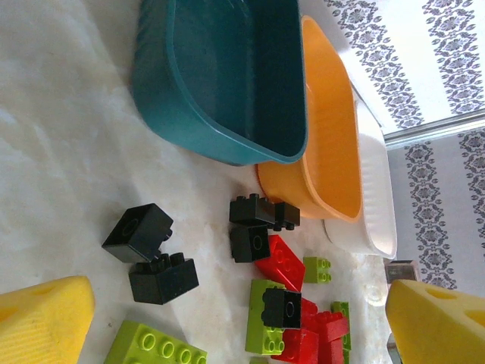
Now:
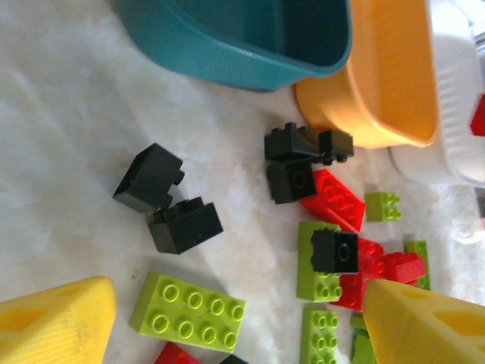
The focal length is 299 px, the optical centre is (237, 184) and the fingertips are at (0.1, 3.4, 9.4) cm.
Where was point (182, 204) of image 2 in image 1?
[165, 258]
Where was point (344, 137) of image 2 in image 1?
[294, 210]
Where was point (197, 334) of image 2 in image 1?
out of view
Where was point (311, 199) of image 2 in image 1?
[266, 260]
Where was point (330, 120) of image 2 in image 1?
[283, 194]
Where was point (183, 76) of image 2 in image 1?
[172, 144]
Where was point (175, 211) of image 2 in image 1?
[162, 265]
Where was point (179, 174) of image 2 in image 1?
[169, 231]
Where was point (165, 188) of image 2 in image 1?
[157, 243]
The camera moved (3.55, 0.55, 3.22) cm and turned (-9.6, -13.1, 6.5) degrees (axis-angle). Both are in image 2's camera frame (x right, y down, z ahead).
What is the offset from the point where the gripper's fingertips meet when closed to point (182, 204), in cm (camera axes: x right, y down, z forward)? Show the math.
Same point in image 1: (165, 258)
Lens distortion: small
With the camera's turn undone = (165, 258) rotated by (9.6, 13.1, -6.5) degrees = (241, 209)
Shift in x = 241 - 182 = 59 px
Pixels from centre = 241 - 237 = 4 px
Depth = (focal length * move right - pixels from centre * move ahead) / shift = (299 * 3.55 - 4 * 3.22) / 59 = (1061.45 - 12.88) / 59 = 1048.57 / 59 = 17.8 cm
Right of the camera = (x - centre x) * depth / focal length = (182 - 237) * 17.8 / 299 = -3.3 cm
Down from the camera = (y - centre y) * depth / focal length = (204 - 184) * 17.8 / 299 = 1.2 cm
Offset = (right, down, depth) - fingertips = (-3.3, 1.2, 17.8) - (0.1, 3.4, 9.4) = (-3.4, -2.2, 8.4) cm
Between the fingers? no
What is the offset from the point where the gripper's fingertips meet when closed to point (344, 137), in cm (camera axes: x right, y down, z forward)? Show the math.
Same point in image 1: (294, 210)
Lens distortion: small
With the camera's turn undone = (294, 210) rotated by (9.6, 13.1, -6.5) degrees = (369, 148)
Shift in x = 369 - 344 = 25 px
Pixels from centre = 369 - 237 = 132 px
Depth = (focal length * move right - pixels from centre * move ahead) / shift = (299 * 3.55 - 132 * 3.22) / 25 = (1061.45 - 425.04) / 25 = 636.41 / 25 = 25.5 cm
Right of the camera = (x - centre x) * depth / focal length = (344 - 237) * 25.5 / 299 = 9.1 cm
Down from the camera = (y - centre y) * depth / focal length = (137 - 184) * 25.5 / 299 = -4.0 cm
Offset = (right, down, depth) - fingertips = (9.1, -4.0, 25.5) - (0.1, 3.4, 9.4) = (9.0, -7.4, 16.1) cm
Between the fingers? no
